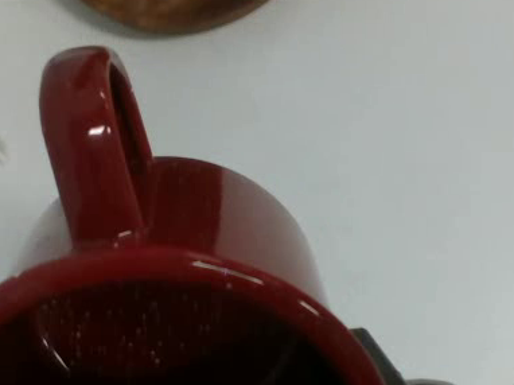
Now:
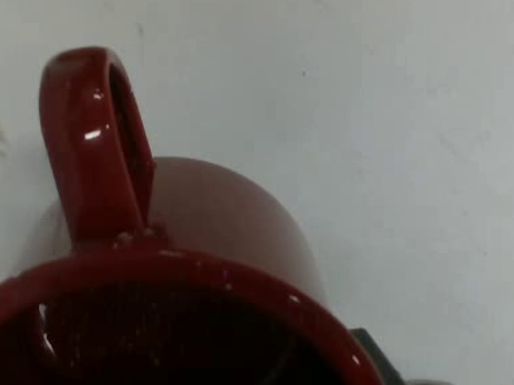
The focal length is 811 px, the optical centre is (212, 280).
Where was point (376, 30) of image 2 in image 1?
[287, 139]
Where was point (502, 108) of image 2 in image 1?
[362, 213]
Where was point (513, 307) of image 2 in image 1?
hidden
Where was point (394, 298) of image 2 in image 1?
hidden
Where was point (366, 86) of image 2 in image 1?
[272, 176]
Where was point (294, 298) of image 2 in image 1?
moved
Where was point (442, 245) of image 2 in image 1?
hidden
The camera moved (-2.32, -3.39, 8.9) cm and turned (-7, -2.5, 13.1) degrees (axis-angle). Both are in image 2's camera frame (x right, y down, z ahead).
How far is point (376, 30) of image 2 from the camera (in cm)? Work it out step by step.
Same point in image 1: (287, 139)
Lens distortion: small
Without the rotation = (287, 139) rotated by (7, 2.5, -13.1) degrees = (279, 16)
Disparity in x = 279 - 376 = -97 px
Pixels from centre = 279 - 212 = 67 px
Depth = (focal length × move right - pixels from centre × move ahead) / disparity = (811 × (-2.32) - 67 × 8.9) / (-97) = (-1881.52 - 596.3) / (-97) = -2477.82 / (-97) = 25.5 cm
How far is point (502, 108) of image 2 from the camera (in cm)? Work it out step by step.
Same point in image 1: (362, 213)
Lens distortion: small
Without the rotation = (362, 213) rotated by (7, 2.5, -13.1) degrees = (371, 74)
Disparity in x = 371 - 502 = -131 px
Pixels from centre = 371 - 212 = 159 px
Depth = (focal length × move right - pixels from centre × move ahead) / disparity = (811 × (-2.32) - 159 × 8.9) / (-131) = (-1881.52 - 1415.1) / (-131) = -3296.62 / (-131) = 25.2 cm
